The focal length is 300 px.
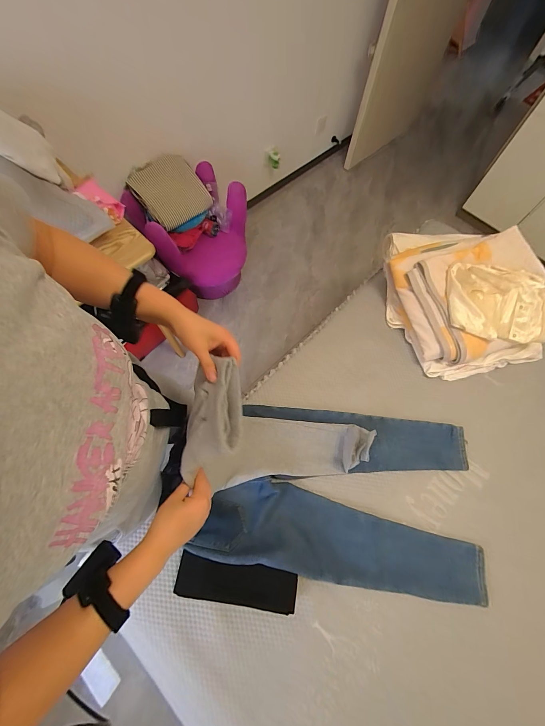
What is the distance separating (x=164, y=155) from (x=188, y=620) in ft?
5.049

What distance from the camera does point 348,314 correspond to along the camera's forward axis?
106.2 centimetres

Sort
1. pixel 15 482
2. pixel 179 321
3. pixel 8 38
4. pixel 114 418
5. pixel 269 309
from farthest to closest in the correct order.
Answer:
pixel 269 309 > pixel 8 38 > pixel 179 321 > pixel 114 418 > pixel 15 482

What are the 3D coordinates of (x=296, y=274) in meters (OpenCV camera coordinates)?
(0.134, -0.497, 1.668)

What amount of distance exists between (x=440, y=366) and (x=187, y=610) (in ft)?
3.138

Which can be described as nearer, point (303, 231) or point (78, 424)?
point (78, 424)

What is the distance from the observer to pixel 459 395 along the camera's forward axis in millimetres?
936

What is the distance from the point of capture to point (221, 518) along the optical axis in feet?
2.363

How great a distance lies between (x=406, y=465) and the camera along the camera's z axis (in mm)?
848

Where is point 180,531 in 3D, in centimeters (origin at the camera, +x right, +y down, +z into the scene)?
(-13.3, 24.5, 43.1)

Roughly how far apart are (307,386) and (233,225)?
0.885 meters

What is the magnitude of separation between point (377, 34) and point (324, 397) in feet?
5.143

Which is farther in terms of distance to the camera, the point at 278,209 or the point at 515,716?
the point at 278,209

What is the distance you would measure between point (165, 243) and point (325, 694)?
4.873 ft

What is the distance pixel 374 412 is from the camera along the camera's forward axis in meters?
0.894

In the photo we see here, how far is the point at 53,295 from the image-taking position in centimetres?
26.3

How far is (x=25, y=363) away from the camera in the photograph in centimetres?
21.0

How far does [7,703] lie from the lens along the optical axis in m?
0.286

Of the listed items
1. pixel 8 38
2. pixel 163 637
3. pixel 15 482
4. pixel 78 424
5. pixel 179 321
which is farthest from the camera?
pixel 8 38

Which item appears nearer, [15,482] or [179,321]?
[15,482]

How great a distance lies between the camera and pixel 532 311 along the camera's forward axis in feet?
2.956

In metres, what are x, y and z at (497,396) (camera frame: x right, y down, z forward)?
(0.722, 0.108, 0.952)

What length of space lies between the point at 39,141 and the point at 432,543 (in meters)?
1.478
